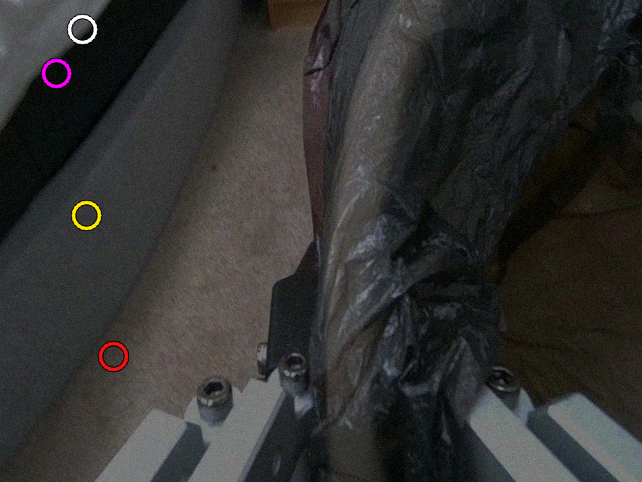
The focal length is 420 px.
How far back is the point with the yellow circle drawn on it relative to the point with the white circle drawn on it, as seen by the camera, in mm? 79 millimetres
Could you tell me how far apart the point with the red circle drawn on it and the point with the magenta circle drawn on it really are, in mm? 294 millimetres
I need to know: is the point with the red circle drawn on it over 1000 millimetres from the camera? No
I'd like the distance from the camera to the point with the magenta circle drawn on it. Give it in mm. 462 millimetres
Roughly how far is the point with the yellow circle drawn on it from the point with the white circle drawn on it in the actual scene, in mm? 178 millimetres
